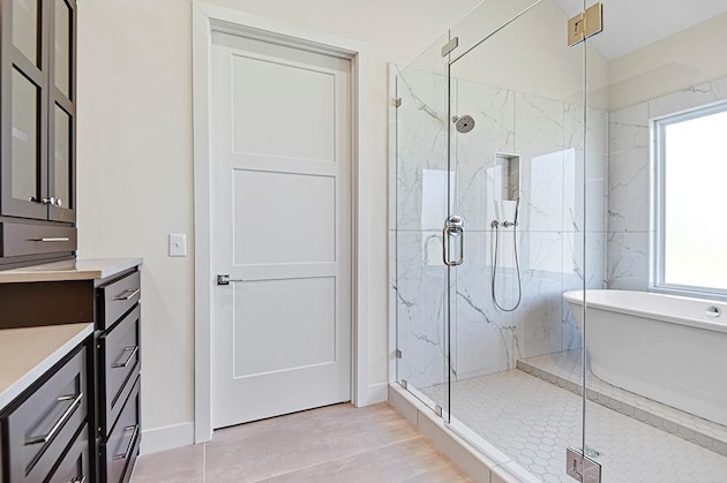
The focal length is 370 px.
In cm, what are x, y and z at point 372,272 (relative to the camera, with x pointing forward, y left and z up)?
(244, -6, -21)

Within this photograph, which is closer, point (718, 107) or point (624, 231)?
point (718, 107)

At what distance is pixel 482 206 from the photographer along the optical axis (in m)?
2.61

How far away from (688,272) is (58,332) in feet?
10.4

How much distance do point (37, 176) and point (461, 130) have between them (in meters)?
2.21

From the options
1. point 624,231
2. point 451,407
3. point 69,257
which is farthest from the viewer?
point 624,231

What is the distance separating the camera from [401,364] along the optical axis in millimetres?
2501

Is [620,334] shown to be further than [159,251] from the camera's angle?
Yes

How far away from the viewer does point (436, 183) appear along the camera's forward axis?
7.99 feet

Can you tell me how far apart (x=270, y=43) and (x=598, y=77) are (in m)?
2.11

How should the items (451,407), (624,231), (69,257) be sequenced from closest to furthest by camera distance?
(69,257)
(451,407)
(624,231)

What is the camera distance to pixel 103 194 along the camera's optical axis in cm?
178

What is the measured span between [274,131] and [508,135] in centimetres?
167

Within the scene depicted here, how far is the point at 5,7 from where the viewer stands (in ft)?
3.71

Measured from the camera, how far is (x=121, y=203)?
1807mm

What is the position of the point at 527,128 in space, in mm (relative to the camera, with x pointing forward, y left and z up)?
(2744, -1229, 845)

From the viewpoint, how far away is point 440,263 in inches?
95.8

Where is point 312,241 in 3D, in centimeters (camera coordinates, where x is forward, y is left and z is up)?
(232, 32, 0)

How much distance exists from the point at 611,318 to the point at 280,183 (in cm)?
219

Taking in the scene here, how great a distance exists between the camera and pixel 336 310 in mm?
2403

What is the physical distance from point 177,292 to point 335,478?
1195mm

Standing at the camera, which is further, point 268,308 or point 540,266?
point 540,266

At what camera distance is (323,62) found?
232 centimetres
